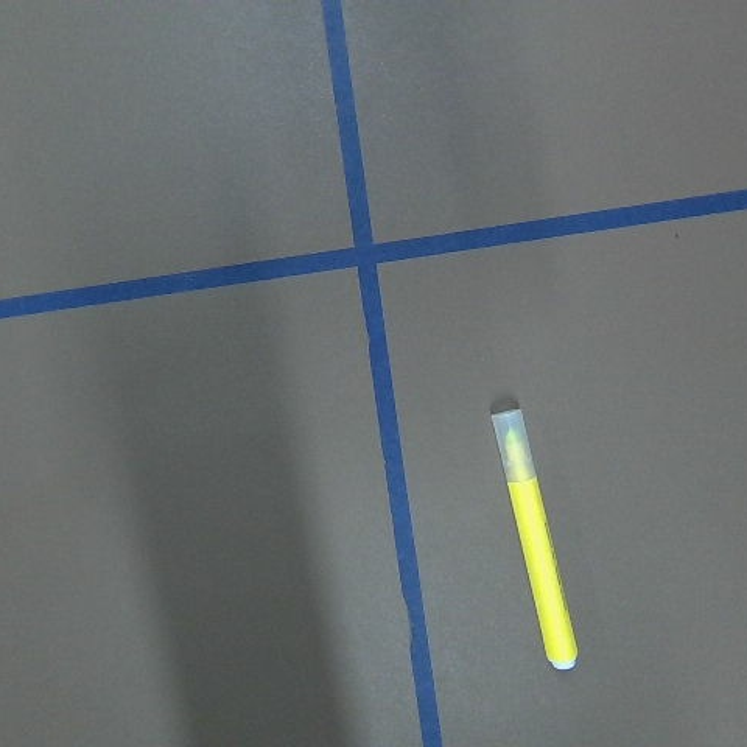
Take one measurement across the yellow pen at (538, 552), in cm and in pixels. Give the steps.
Actual size: about 13.5 cm
Endpoints: (505, 411), (566, 670)
Apparent size = sqrt((566 - 505)^2 + (670 - 411)^2) = 266 px
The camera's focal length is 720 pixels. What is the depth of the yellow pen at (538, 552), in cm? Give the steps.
Distance from the camera = focal length * actual size / apparent size = 720 * 13.5 / 266 = 36.5 cm
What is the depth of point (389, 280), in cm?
37.6
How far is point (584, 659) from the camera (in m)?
0.374
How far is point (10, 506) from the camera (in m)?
0.386
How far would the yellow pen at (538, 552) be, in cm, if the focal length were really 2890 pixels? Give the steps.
Distance from the camera = focal length * actual size / apparent size = 2890 * 13.5 / 266 = 146.7 cm
